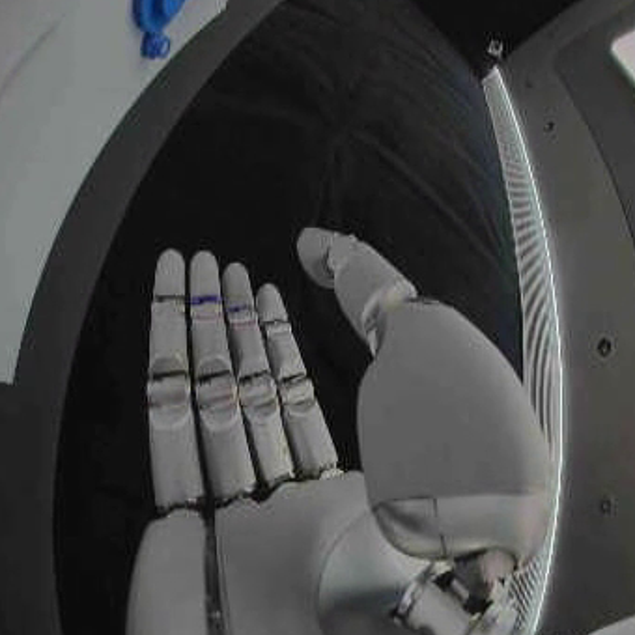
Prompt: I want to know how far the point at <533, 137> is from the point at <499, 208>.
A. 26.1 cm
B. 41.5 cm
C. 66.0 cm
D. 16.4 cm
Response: C

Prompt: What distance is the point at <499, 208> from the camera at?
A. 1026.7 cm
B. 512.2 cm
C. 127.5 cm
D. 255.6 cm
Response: C

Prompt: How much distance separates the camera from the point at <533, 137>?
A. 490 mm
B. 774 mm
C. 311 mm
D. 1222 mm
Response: D

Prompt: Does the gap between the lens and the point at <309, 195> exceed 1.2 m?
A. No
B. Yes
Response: A

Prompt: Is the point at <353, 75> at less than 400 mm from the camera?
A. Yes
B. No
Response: B

